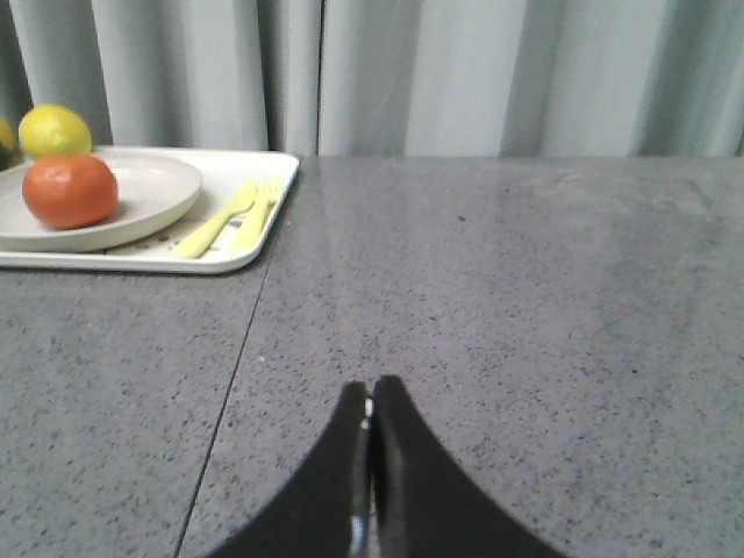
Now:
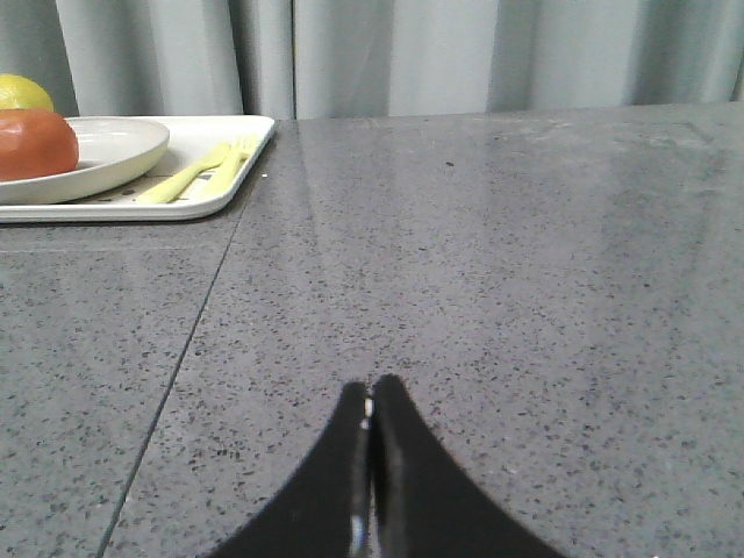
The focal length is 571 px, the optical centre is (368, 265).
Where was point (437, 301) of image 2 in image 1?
[444, 378]
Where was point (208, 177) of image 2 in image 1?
[238, 224]
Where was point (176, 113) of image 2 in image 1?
[205, 145]
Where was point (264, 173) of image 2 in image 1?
[288, 221]
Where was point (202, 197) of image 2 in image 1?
[233, 249]
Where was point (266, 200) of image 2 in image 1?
[290, 253]
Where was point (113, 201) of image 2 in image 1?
[150, 249]
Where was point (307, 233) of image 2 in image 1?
[328, 293]
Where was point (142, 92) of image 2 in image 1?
[173, 122]
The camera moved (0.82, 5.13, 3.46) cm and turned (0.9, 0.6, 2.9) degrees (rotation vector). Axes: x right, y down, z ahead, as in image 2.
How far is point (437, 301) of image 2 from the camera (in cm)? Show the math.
In image 1: (444, 378)
Lens distortion: small
Corrected for the turn = (444, 378) rotated by (-0.9, -0.6, -2.9) degrees = (444, 383)
Shift in y = 383 − 301 = 82 px
Pixels from centre = 383 − 265 = 118 px
Depth = (focal length × move down − pixels from centre × move ahead) ÷ shift = (571 × 5.13 − 118 × 3.46) ÷ 82 = (2929.23 − 408.28) ÷ 82 = 2520.95 ÷ 82 = 30.7 cm
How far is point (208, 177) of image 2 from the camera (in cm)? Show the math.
In image 1: (238, 224)
Lens distortion: small
Corrected for the turn = (238, 224) rotated by (-0.9, -0.6, -2.9) degrees = (230, 240)
Shift in y = 240 − 177 = 63 px
Pixels from centre = 240 − 265 = -25 px
Depth = (focal length × move down − pixels from centre × move ahead) ÷ shift = (571 × 5.13 − (-25) × 3.46) ÷ 63 = (2929.23 − (-86.5)) ÷ 63 = 3015.73 ÷ 63 = 47.9 cm
